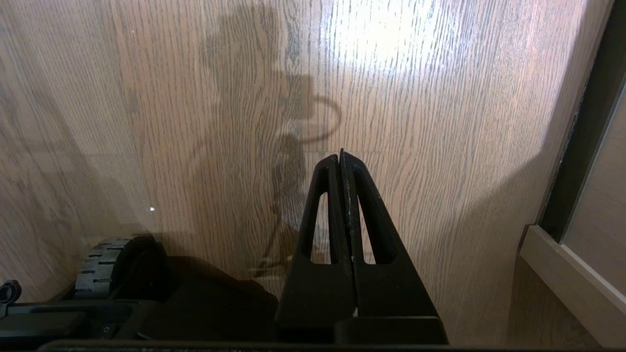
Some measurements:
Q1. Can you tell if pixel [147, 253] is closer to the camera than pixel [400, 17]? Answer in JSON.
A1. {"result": false}

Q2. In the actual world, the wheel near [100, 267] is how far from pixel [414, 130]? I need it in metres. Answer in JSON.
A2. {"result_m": 0.485}

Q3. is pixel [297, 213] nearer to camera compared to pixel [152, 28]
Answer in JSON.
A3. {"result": false}

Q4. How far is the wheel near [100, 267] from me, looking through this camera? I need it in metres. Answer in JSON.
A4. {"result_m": 0.432}

